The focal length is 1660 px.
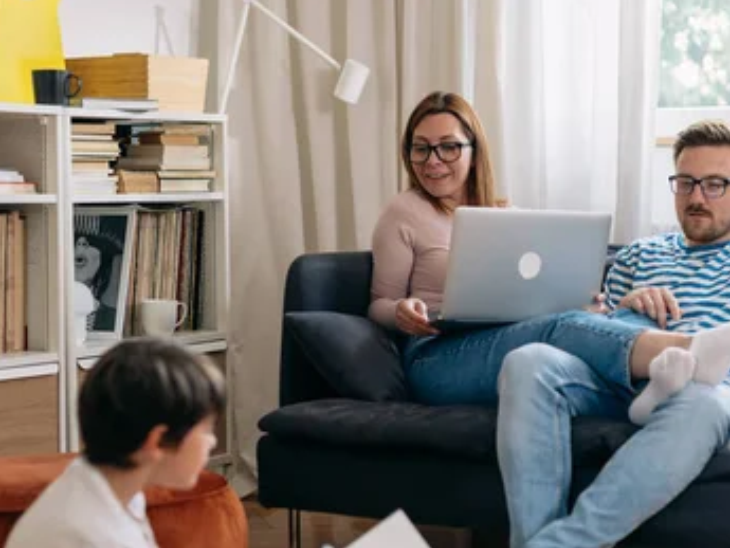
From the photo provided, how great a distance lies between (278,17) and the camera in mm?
4701

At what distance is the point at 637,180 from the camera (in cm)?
439

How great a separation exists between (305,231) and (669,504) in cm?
198

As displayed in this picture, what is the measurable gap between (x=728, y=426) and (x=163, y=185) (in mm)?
1684

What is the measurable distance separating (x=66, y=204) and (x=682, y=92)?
5.82 feet

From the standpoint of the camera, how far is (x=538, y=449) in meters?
3.30

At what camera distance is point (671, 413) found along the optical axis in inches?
127

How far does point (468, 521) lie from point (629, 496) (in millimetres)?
429

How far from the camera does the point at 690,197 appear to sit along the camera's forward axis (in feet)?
12.2

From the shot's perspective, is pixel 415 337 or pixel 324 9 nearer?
pixel 415 337

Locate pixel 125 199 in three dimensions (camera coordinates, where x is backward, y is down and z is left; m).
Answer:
(-4.14, -0.18, 0.59)

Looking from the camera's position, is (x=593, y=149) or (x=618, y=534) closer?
(x=618, y=534)

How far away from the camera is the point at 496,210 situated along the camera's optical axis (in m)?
3.51

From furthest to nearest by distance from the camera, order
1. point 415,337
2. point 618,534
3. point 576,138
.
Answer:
point 576,138 > point 415,337 > point 618,534

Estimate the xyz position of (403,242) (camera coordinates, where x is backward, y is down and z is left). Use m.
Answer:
(-3.99, -0.08, -0.09)

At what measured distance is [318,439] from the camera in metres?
3.65

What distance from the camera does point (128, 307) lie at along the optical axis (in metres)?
4.29

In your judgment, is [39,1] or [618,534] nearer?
[618,534]

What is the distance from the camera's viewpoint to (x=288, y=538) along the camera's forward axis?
4.05 meters

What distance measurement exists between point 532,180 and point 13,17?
4.74 ft

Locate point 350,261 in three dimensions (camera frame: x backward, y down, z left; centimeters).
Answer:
(-407, -3, 4)

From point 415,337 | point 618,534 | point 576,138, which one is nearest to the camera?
point 618,534

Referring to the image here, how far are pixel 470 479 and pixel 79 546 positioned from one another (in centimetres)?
164
